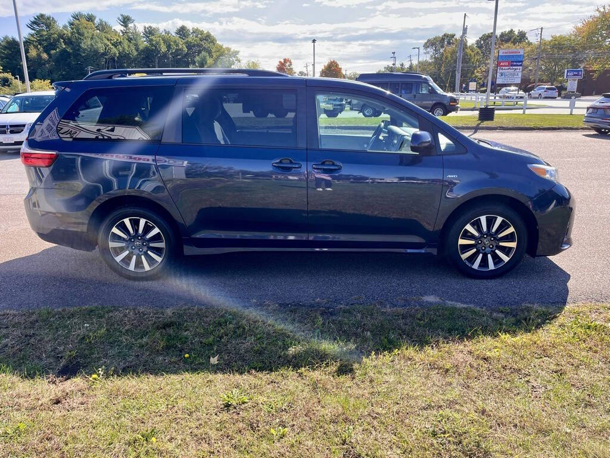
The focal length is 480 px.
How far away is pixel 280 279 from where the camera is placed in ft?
16.0

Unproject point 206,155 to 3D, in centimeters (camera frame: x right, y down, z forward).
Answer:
(-93, -69, 453)

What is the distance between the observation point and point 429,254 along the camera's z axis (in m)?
5.40

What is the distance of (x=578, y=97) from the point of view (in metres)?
51.5

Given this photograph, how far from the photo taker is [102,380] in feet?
10.1

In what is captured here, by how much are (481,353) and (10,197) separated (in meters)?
8.27

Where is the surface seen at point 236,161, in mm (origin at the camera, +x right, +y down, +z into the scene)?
(-643, -626, 4504)

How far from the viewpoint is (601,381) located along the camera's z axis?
3.02 meters

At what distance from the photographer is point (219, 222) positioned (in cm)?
464

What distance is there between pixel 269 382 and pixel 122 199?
2.58 m

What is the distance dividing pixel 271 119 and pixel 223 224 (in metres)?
1.11

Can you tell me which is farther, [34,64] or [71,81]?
[34,64]

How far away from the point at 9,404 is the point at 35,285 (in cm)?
209

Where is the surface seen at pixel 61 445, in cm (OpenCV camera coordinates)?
(-129, 115, 255)

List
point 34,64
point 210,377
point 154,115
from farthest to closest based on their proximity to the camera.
point 34,64
point 154,115
point 210,377

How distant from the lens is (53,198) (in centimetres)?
470

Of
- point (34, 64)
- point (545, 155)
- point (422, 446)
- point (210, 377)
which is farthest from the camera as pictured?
point (34, 64)

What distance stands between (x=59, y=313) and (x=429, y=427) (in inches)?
120

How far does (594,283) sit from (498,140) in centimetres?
1284

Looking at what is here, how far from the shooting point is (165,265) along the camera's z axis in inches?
187

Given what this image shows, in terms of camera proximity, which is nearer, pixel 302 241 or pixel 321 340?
pixel 321 340

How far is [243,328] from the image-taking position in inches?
146

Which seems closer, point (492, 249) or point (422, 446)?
point (422, 446)
